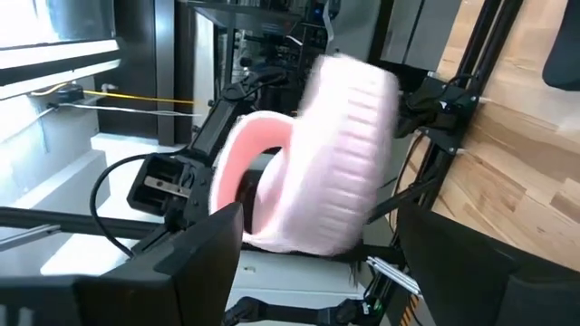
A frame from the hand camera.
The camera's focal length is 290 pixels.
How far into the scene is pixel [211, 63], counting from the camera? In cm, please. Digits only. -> 341.3
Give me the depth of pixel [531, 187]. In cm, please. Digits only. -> 44.5
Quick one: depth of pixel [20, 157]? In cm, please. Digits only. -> 247.7
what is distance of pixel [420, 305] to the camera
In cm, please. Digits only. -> 68.0
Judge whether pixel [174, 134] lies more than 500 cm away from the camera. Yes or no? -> no
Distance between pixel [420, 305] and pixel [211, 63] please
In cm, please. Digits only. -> 336.2
